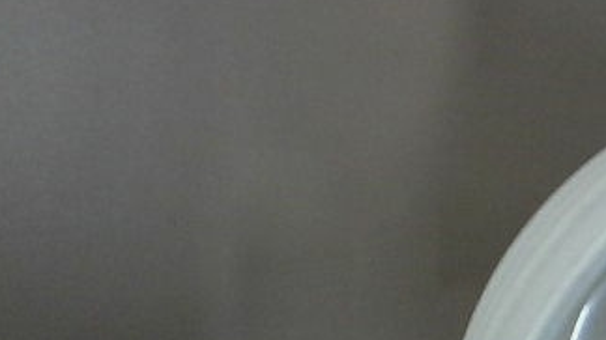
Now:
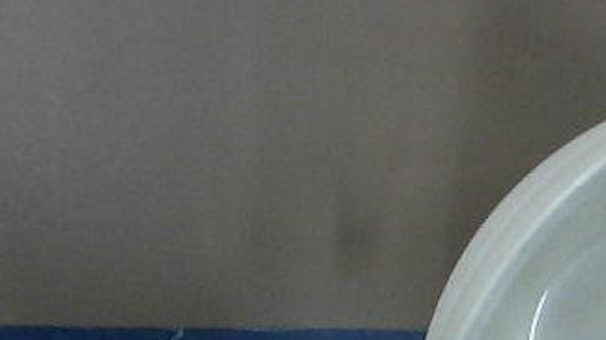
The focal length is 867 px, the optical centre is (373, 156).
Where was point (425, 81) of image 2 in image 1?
[436, 160]
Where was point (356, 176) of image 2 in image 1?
[363, 260]
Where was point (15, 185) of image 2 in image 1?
[2, 276]
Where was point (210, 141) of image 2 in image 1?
[209, 226]
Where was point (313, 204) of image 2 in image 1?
[317, 289]
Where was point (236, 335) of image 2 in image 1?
out of view
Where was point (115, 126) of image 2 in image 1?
[108, 212]
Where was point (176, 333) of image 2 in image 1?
out of view
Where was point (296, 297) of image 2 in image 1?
out of view
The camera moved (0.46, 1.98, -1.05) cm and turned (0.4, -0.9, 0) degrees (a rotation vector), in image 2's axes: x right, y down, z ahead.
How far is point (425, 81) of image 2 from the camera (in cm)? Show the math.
Match in image 1: (436, 160)
Lens distortion: small
Corrected for the turn = (436, 160) rotated by (-0.4, 0.9, 0) degrees = (450, 166)
Shift in y = 166 - 81 = 85 px
Pixels from centre = 166 - 156 = 10 px
Depth = (focal length * move down - pixels from centre * move ahead) / shift = (867 * 1.98 - 10 * (-1.05)) / 85 = (1716.66 - (-10.5)) / 85 = 1727.16 / 85 = 20.3 cm
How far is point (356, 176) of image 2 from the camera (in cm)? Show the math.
Match in image 1: (363, 260)
Lens distortion: small
Corrected for the turn = (363, 260) rotated by (-0.4, 0.9, 0) degrees = (377, 266)
Shift in y = 266 - 176 = 90 px
Pixels from centre = 266 - 156 = 110 px
Depth = (focal length * move down - pixels from centre * move ahead) / shift = (867 * 1.98 - 110 * (-1.05)) / 90 = (1716.66 - (-115.5)) / 90 = 1832.16 / 90 = 20.4 cm
